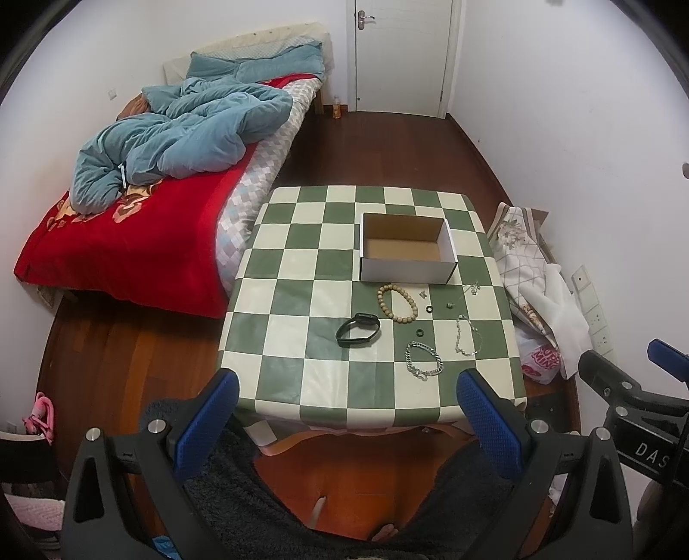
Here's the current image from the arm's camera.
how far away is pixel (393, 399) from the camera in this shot approx. 39.5 centimeters
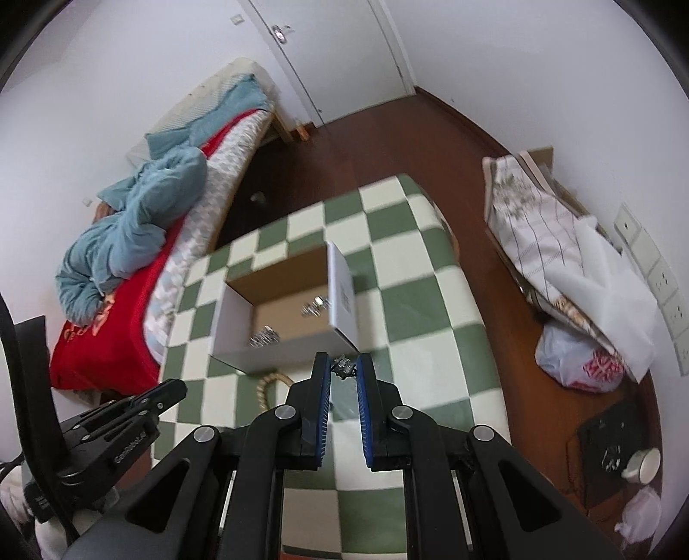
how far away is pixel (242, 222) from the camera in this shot approx. 152.9 centimeters
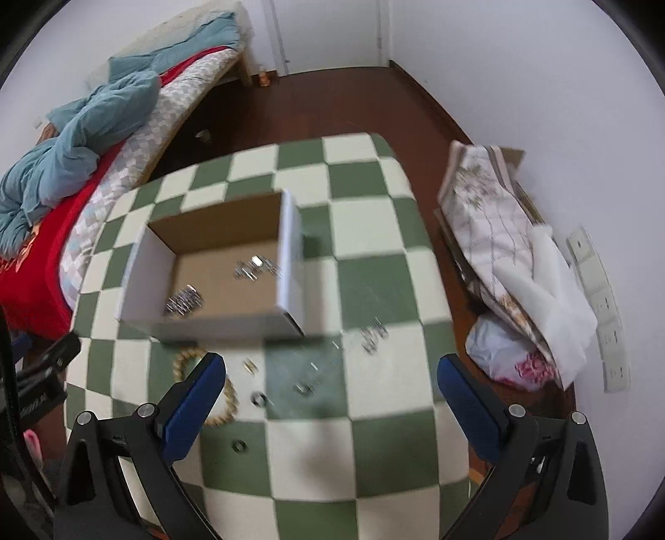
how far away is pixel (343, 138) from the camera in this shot approx. 36.8 centimeters
